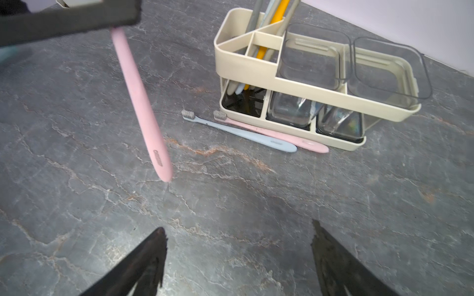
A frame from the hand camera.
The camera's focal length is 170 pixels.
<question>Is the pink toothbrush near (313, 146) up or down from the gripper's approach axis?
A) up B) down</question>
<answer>B</answer>
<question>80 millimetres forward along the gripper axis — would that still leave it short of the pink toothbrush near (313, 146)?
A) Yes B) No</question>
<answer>A</answer>
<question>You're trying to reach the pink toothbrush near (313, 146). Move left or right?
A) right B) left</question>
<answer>A</answer>
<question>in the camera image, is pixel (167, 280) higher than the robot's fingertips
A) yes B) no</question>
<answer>B</answer>
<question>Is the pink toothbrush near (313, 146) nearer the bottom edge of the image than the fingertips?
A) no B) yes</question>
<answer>A</answer>
